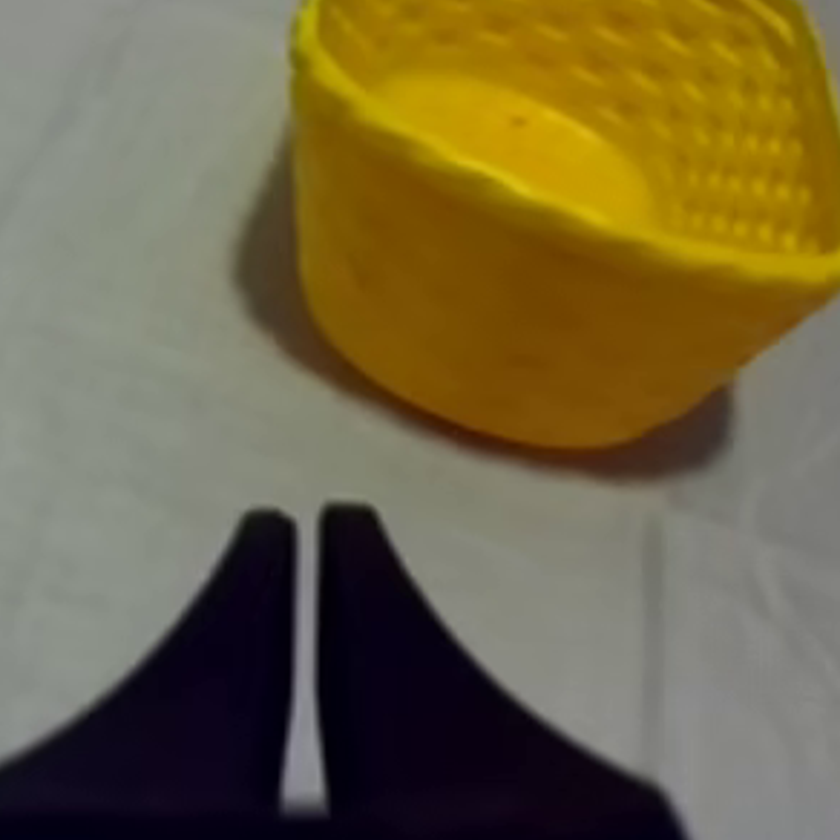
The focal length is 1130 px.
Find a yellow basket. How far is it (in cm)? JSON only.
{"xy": [585, 220], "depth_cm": 26.6}
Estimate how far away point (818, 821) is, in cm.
28.8
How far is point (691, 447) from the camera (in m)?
0.373
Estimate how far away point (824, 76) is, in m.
0.374
